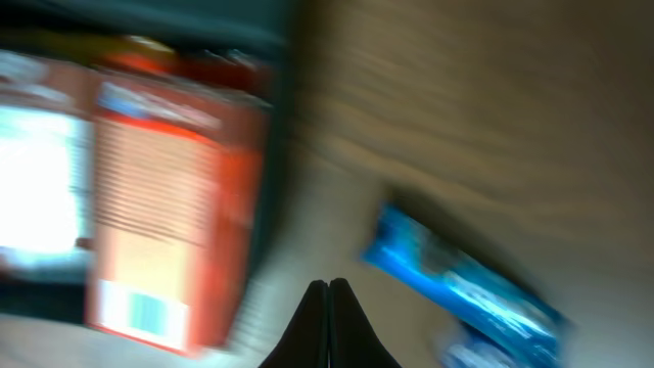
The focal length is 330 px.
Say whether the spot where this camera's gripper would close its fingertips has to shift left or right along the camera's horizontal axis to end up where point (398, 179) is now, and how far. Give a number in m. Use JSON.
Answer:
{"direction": "right", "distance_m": 0.057}

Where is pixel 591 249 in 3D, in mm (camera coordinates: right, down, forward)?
(218, 55, 268)

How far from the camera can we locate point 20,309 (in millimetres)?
212

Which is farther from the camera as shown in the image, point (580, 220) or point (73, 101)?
point (580, 220)

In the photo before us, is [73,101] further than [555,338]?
No

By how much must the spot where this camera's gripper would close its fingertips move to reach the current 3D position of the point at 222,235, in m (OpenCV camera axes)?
(-0.057, -0.005, 0.093)

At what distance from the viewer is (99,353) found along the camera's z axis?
0.290m

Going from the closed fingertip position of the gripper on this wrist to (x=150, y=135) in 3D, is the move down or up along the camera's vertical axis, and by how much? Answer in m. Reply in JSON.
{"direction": "up", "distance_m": 0.058}

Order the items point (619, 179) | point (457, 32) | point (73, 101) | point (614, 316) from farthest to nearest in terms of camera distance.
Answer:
point (614, 316) → point (619, 179) → point (457, 32) → point (73, 101)

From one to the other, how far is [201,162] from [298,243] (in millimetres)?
124

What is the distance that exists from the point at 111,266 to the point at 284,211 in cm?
12.0

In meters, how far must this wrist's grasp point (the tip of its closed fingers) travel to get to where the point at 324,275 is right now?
0.184

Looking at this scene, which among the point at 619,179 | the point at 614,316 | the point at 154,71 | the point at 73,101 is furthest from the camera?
the point at 614,316

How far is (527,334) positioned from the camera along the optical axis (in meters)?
0.248

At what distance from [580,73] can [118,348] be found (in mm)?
436

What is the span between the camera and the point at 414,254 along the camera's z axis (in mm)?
224

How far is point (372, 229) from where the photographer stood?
26.5 centimetres

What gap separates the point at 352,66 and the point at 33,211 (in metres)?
0.225

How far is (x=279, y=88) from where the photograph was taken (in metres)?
0.244

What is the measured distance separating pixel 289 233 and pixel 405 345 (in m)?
0.142

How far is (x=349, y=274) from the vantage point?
27.3cm

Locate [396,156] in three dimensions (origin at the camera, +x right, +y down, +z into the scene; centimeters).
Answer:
(5.6, -2.0, 25.4)

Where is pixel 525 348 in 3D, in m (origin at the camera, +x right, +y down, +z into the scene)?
(0.153, 0.126, 0.249)

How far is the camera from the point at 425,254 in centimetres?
22.5

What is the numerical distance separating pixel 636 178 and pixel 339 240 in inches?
9.30

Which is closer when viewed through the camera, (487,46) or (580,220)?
(487,46)

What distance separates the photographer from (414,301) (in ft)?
0.912
